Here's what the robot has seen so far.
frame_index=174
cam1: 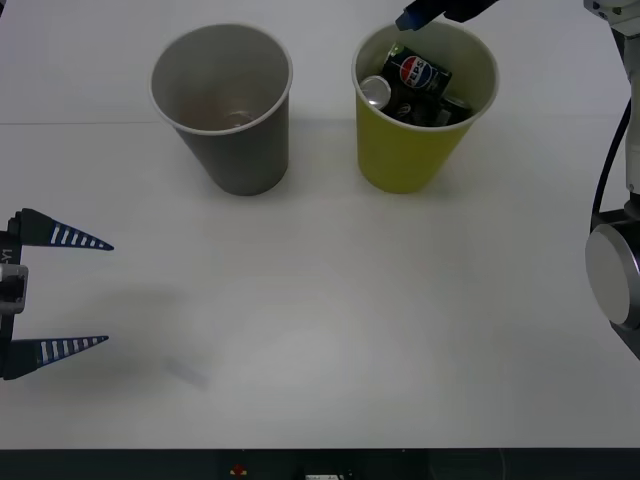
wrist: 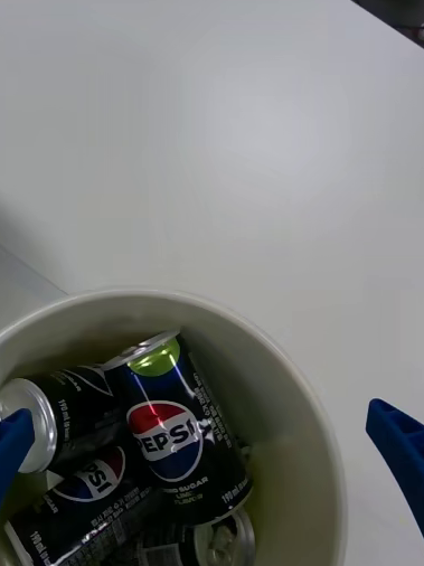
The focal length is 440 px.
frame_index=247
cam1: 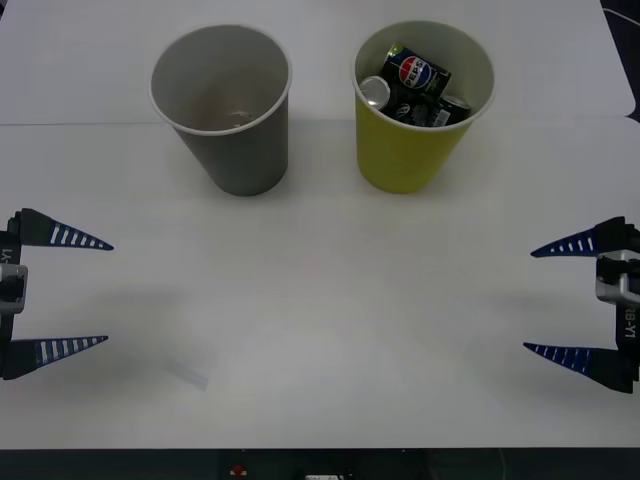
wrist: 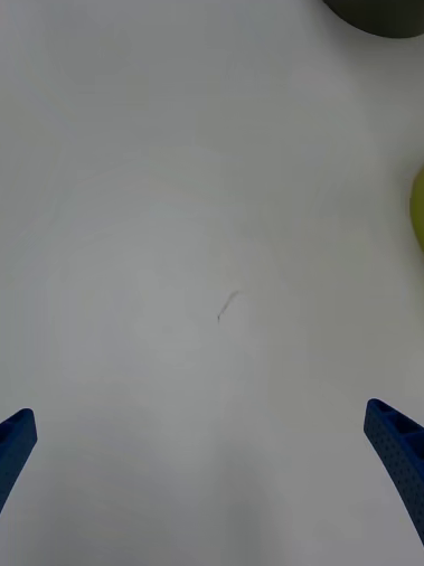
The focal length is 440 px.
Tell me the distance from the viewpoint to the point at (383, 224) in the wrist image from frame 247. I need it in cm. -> 39.5
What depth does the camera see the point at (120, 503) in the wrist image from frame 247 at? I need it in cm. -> 29.4
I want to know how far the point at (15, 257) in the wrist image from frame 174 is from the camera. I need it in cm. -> 45.2
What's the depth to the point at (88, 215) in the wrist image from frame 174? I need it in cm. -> 48.0
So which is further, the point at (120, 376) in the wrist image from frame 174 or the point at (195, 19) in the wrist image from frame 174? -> point at (195, 19) in the wrist image from frame 174
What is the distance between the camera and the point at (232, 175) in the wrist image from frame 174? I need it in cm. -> 52.7
